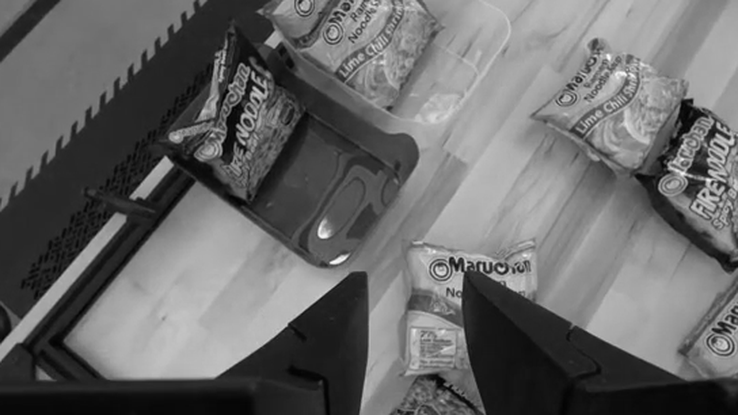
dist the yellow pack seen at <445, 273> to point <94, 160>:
1.319m
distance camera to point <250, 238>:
0.443m
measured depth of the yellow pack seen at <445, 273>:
0.384m
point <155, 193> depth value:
0.448m
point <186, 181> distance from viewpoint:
0.456m
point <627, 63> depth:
0.443m
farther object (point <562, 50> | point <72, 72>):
point <72, 72>
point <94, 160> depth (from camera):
1.330m
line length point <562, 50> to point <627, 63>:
0.074m
